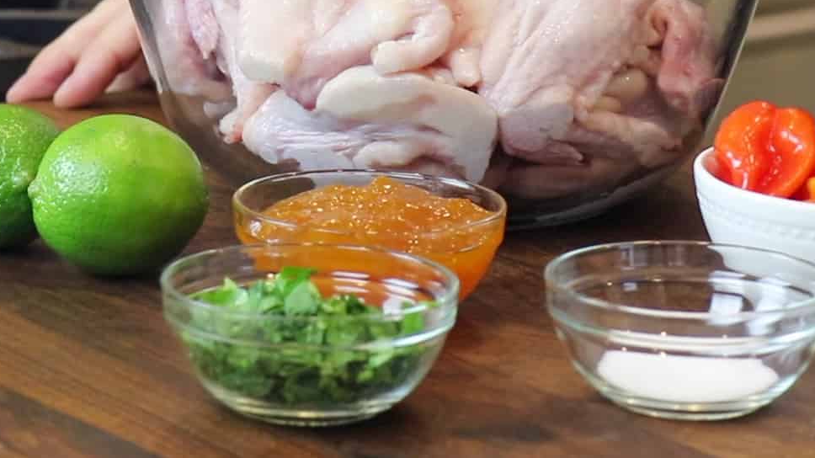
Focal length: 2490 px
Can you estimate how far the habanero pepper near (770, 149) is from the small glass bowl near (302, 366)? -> 20 cm.
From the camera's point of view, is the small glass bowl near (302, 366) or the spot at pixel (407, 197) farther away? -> The spot at pixel (407, 197).
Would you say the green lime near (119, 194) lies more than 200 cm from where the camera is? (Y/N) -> N.
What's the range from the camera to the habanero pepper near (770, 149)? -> 87 cm.
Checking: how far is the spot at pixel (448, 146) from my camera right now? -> 92 cm.
